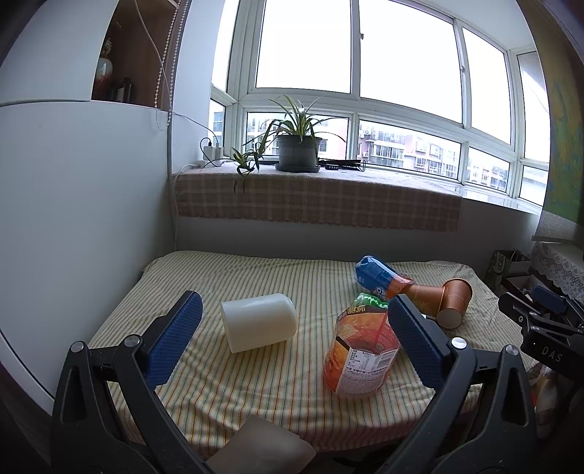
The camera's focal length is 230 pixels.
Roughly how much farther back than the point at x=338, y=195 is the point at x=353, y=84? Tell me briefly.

Around 52.4cm deeper.

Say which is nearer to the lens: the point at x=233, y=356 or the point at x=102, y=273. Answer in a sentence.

The nearer one is the point at x=233, y=356.

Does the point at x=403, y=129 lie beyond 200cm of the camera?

no

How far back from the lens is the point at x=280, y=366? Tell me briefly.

Maybe 26.1cm.

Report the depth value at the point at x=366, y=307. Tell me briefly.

Around 25.1cm.

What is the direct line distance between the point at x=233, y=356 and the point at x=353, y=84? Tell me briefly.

Close to 145.4cm.

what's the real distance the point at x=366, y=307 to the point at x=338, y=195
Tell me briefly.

Somewhere around 40.9cm.

